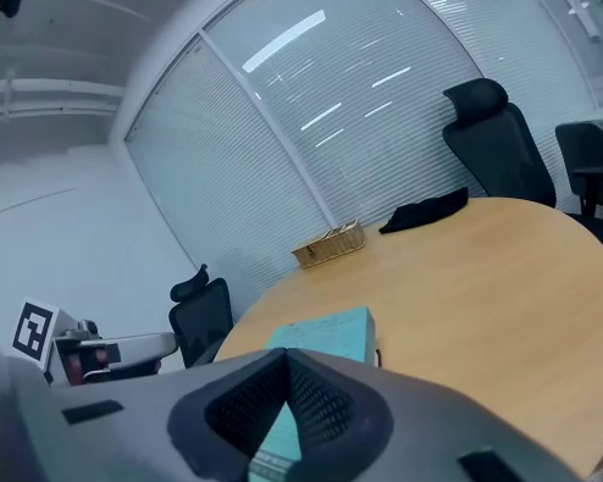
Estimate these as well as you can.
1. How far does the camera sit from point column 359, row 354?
180 mm
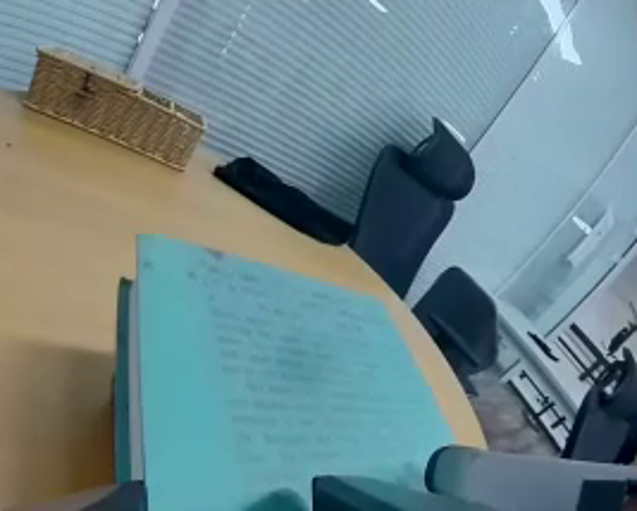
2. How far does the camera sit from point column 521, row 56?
1139 mm
